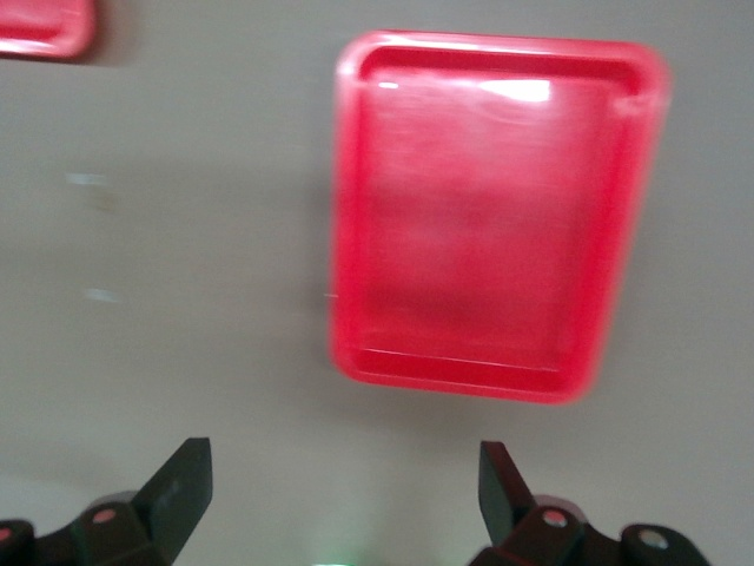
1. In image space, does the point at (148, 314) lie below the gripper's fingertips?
No.
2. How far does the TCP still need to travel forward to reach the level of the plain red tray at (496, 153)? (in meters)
Around 0.272 m.
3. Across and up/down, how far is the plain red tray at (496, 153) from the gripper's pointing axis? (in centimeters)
Right: 12.0 cm and up: 15.0 cm.
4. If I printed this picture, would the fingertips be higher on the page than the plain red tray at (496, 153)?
No.
